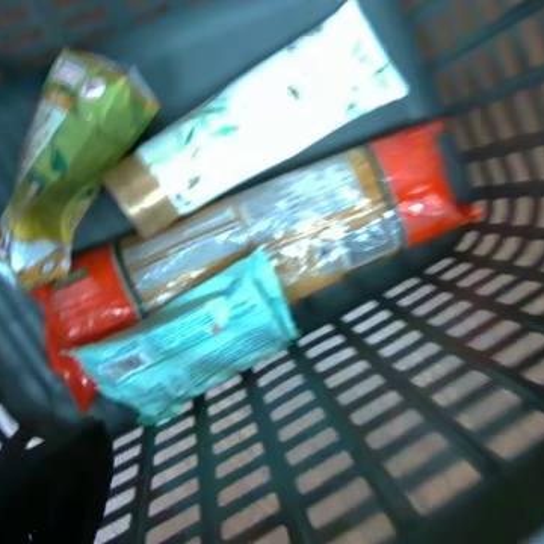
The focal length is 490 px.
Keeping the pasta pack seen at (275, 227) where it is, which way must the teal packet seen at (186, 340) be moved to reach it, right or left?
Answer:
Right
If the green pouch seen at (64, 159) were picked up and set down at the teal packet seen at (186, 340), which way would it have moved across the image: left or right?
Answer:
Right
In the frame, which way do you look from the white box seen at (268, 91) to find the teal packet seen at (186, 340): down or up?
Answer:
Down
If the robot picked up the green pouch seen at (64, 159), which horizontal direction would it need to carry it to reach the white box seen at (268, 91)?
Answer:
Right
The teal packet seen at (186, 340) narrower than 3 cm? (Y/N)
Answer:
N
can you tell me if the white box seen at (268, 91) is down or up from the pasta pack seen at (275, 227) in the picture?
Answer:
Up
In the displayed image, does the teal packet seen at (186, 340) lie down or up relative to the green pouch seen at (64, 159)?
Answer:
Down
